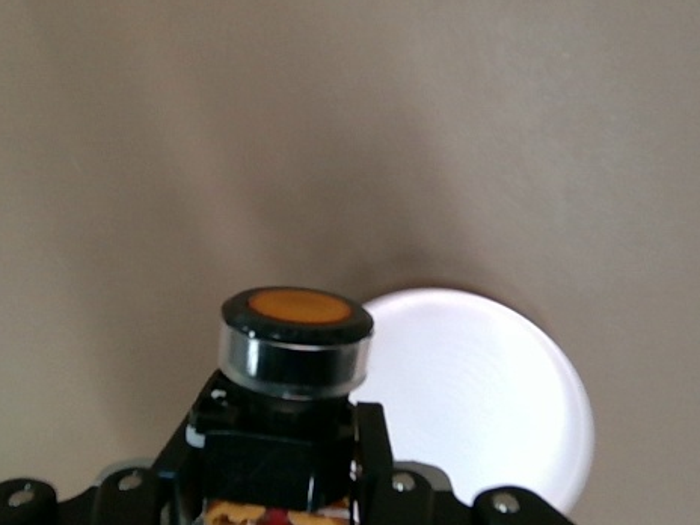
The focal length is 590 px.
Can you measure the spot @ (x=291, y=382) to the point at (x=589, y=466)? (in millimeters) 335 mm
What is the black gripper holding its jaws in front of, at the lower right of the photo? The gripper is partly in front of the white plate-like object.
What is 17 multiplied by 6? 17 multiplied by 6 is 102.
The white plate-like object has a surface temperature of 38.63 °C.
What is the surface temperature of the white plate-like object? 38.63 °C
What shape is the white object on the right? The white object is round.
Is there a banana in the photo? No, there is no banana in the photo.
